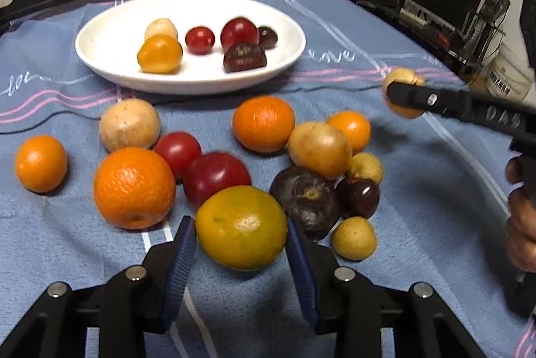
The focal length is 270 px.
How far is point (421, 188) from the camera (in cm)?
18.8
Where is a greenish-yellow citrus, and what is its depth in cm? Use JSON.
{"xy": [240, 228], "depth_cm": 11.1}
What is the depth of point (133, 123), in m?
0.172
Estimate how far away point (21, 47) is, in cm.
27.9
